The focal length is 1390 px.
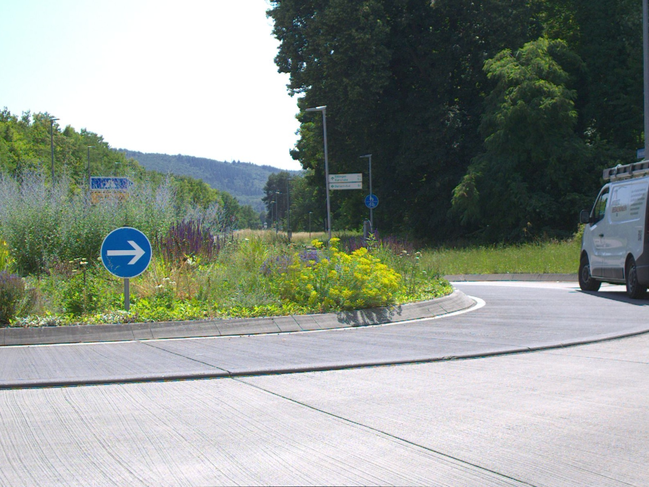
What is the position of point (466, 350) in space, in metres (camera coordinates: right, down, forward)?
(1.42, 1.06, 13.86)

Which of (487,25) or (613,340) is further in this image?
(487,25)

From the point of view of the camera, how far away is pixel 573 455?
8.54m

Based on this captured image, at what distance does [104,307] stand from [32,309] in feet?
4.75

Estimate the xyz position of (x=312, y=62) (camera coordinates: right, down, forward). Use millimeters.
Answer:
(-585, -8422, 65084)

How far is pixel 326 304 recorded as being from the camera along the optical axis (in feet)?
54.9

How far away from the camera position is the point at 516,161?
54.6 metres

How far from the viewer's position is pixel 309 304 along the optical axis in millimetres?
17043

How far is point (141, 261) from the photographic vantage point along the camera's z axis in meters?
16.2

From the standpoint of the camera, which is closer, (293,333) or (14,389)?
(14,389)

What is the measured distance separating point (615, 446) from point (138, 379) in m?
4.45

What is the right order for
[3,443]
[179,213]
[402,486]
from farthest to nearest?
[179,213]
[3,443]
[402,486]

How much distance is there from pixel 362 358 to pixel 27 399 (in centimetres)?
350

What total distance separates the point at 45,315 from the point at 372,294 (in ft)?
12.9

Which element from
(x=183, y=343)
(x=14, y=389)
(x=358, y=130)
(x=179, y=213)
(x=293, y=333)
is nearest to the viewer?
(x=14, y=389)

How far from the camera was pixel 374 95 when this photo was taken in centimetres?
6016

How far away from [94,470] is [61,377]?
3845mm

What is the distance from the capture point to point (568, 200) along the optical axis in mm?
54810

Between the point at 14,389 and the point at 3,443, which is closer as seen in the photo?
the point at 3,443

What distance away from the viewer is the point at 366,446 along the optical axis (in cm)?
901

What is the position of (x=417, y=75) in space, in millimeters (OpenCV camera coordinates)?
(4649, -8310, 69329)

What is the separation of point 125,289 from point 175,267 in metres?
0.74

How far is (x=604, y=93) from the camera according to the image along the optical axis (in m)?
62.3
